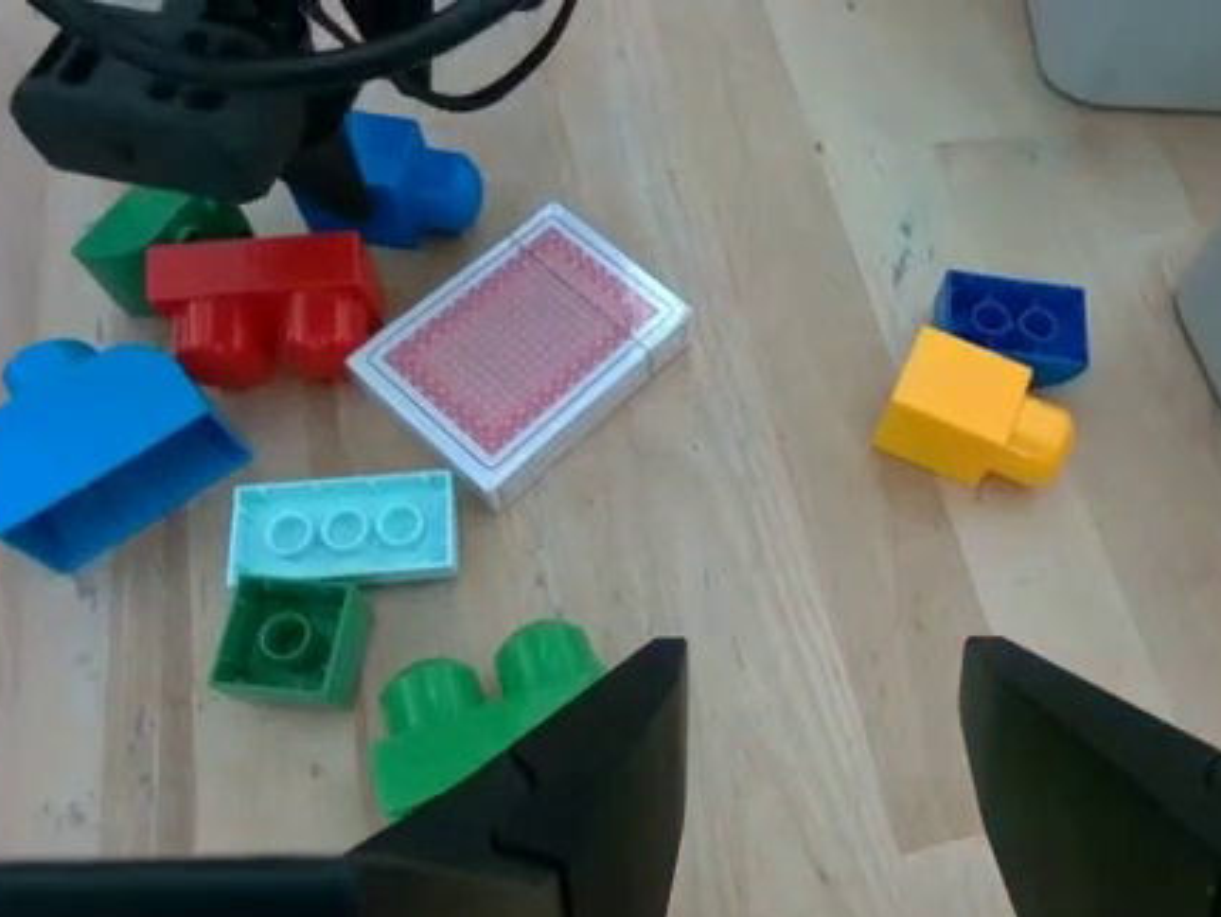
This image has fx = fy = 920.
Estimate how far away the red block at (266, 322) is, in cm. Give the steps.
Physical span ≈ 4.2 cm
Edge pixels: (260, 240), (270, 376)
Apparent span = √((270 − 260)² + (376 − 240)²) = 136 px
Depth = focal length × physical span ÷ apparent span = 920 × 4.2 ÷ 136 = 28.4 cm
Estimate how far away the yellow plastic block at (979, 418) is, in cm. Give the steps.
Physical span ≈ 5.6 cm
Edge pixels: (898, 385), (1066, 454)
Apparent span = √((1066 − 898)² + (454 − 385)²) = 182 px
Depth = focal length × physical span ÷ apparent span = 920 × 5.6 ÷ 182 = 28.3 cm
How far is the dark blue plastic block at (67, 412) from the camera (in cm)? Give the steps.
Physical span ≈ 6.1 cm
Edge pixels: (26, 348), (142, 526)
Apparent span = √((142 − 26)² + (526 − 348)²) = 212 px
Depth = focal length × physical span ÷ apparent span = 920 × 6.1 ÷ 212 = 26.5 cm
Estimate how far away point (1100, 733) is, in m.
0.08
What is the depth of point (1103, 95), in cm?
36.7
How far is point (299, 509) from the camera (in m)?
0.27
